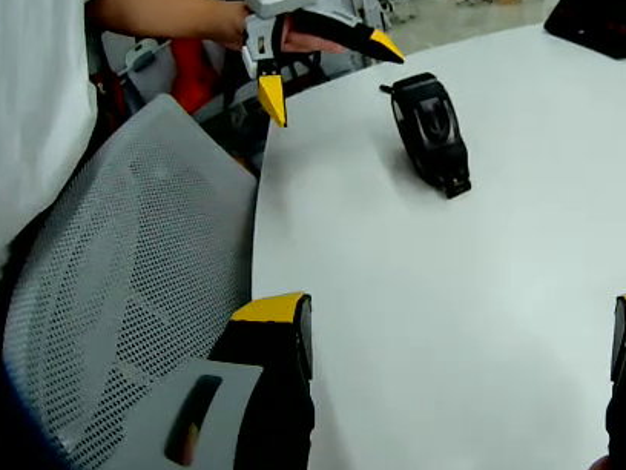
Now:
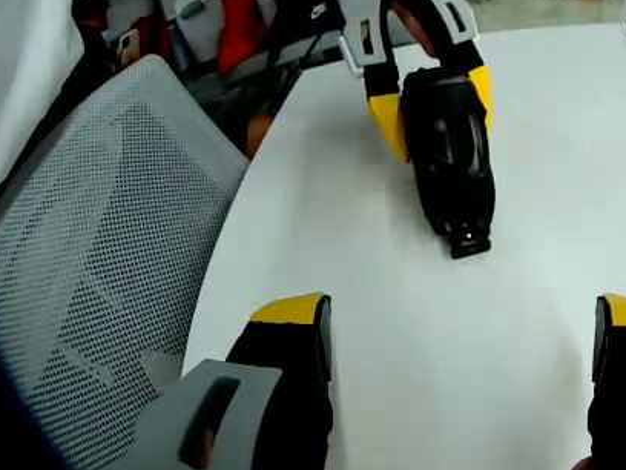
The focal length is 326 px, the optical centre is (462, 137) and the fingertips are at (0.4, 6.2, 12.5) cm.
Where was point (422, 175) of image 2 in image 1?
[415, 150]
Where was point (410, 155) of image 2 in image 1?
[405, 137]
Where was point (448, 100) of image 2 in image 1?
[427, 92]
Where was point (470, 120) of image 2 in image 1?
[444, 104]
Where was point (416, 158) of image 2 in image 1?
[408, 140]
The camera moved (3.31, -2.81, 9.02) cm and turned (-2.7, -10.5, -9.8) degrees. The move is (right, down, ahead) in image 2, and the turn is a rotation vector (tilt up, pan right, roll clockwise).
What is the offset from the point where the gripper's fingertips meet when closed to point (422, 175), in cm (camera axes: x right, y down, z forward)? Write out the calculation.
Same point in image 1: (415, 150)
Lens distortion: small
With the camera's turn undone = (415, 150) rotated by (2.7, 10.5, 9.8) degrees = (475, 132)
Shift in x = 475 − 422 = 53 px
Pixels from centre = 475 − 462 = 13 px
Depth = (focal length × move right − pixels from centre × move ahead) / shift = (326 × 3.31 − 13 × 9.02) / 53 = (1079.06 − 117.26) / 53 = 961.8 / 53 = 18.1 cm
Right of the camera = (x − centre x) × depth / focal length = (422 − 462) × 18.1 / 326 = -2.2 cm
Down from the camera = (y − centre y) × depth / focal length = (175 − 137) × 18.1 / 326 = 2.1 cm
Offset = (right, down, depth) − fingertips = (-2.2, 2.1, 18.1) − (0.4, 6.2, 12.5) = (-2.6, -4.1, 5.6) cm
Between the fingers? no
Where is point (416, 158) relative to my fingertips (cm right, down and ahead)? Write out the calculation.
Same point in image 1: (408, 140)
Lens distortion: small
With the camera's turn undone = (408, 140) rotated by (2.7, 10.5, 9.8) degrees = (470, 121)
Shift in x = 470 − 416 = 54 px
Pixels from centre = 470 − 462 = 8 px
Depth = (focal length × move right − pixels from centre × move ahead) / shift = (326 × 3.31 − 8 × 9.02) / 54 = (1079.06 − 72.16) / 54 = 1006.9 / 54 = 18.6 cm
Right of the camera = (x − centre x) × depth / focal length = (416 − 462) × 18.6 / 326 = -2.6 cm
Down from the camera = (y − centre y) × depth / focal length = (158 − 137) × 18.6 / 326 = 1.2 cm
Offset = (right, down, depth) − fingertips = (-2.6, 1.2, 18.6) − (0.4, 6.2, 12.5) = (-3.0, -5.0, 6.1) cm
Between the fingers? no
